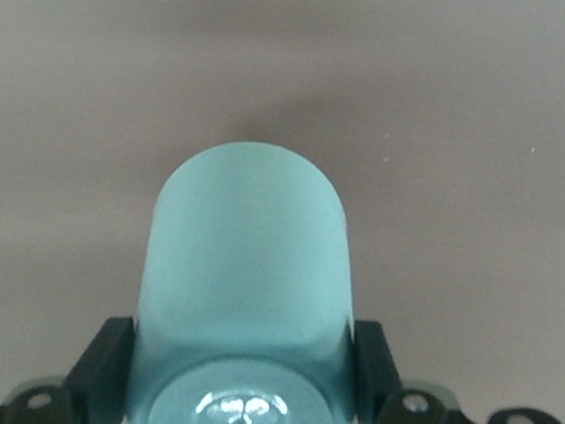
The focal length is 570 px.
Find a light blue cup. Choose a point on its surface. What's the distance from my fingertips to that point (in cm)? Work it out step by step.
Where the fingertips would meet: pixel (247, 347), depth ~ 16.4 cm
Light blue cup: pixel (240, 381), depth ~ 12.5 cm
Ahead = object depth - fingertip depth = 12.5 - 16.4 = -3.9 cm
Right of the fingertips ~ 0.1 cm
Down from the fingertips ~ -0.7 cm
Distance = sqrt(ahead**2 + right**2 + down**2) = sqrt((-3.9)**2 + 0.1**2 + (-0.7)**2) = 4.0 cm
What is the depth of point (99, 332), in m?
0.145
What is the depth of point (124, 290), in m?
0.375
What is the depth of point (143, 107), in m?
0.333
